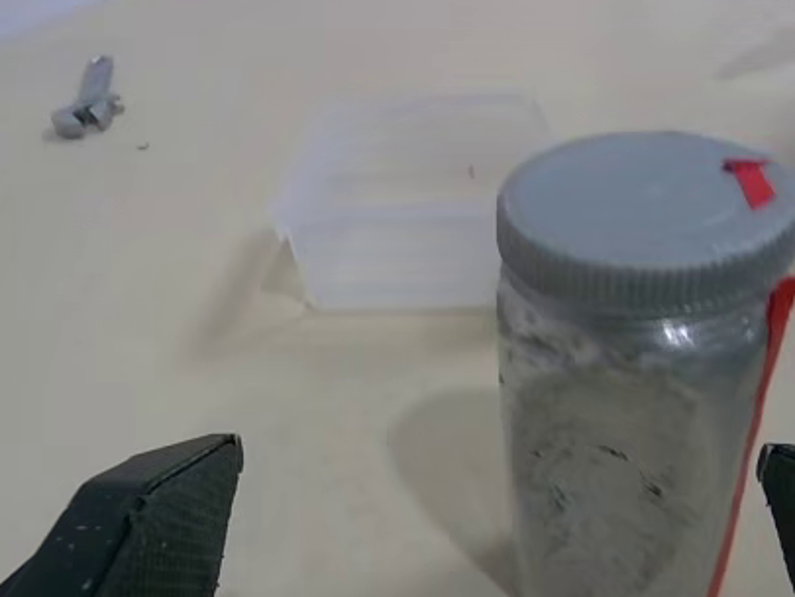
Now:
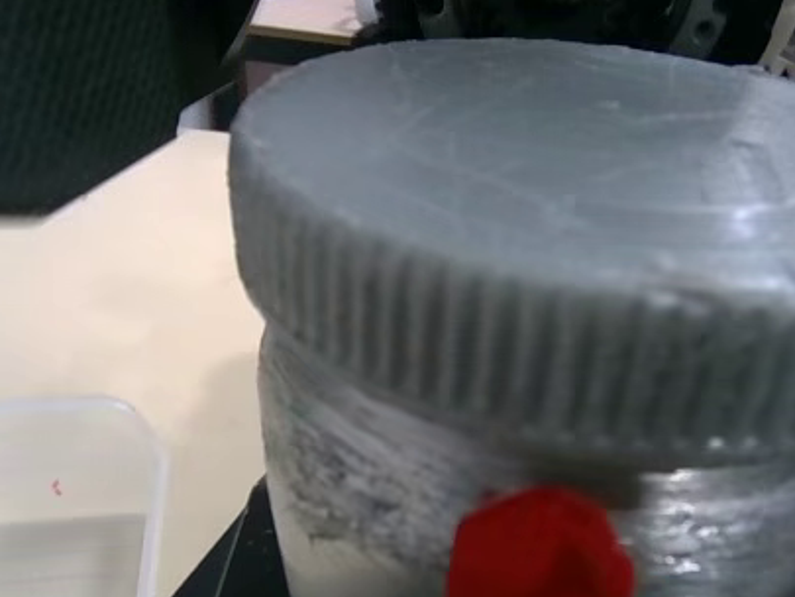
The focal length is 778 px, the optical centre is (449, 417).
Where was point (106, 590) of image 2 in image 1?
hidden
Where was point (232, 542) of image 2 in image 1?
on the gripper
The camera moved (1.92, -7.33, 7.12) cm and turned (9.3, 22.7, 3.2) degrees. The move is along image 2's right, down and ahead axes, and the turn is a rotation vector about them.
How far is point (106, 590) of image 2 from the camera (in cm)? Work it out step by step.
In image 1: hidden, so can't triangulate
Depth by eye ≈ 24.9 cm
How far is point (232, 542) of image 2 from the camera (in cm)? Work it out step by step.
In image 1: it moves with the camera, so can't triangulate
Depth by eye ≈ 7.3 cm
